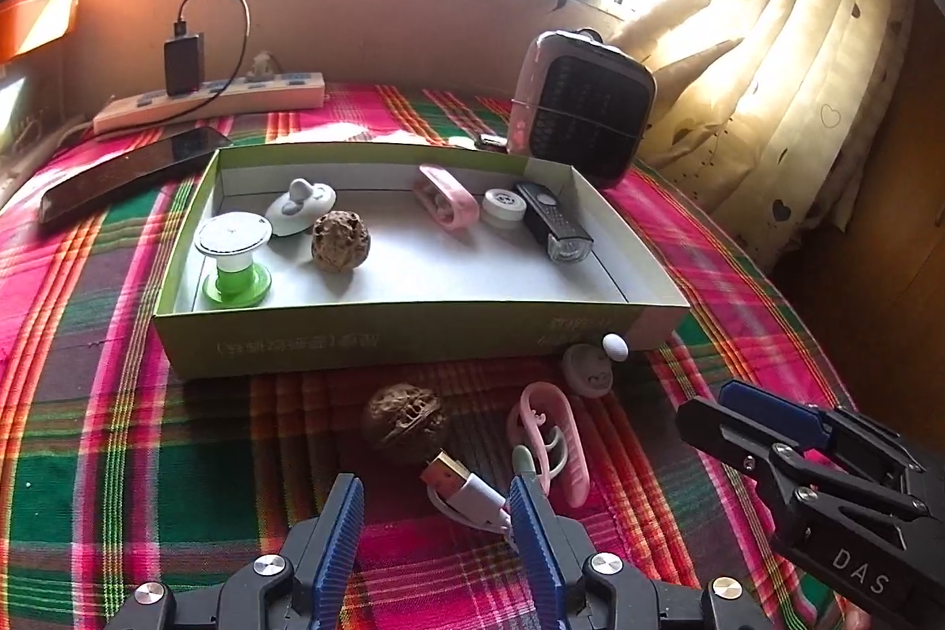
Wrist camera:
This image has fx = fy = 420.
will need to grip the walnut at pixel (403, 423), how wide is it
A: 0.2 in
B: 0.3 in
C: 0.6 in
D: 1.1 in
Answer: D
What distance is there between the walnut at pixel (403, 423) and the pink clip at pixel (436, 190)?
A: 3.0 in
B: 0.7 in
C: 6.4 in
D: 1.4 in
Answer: C
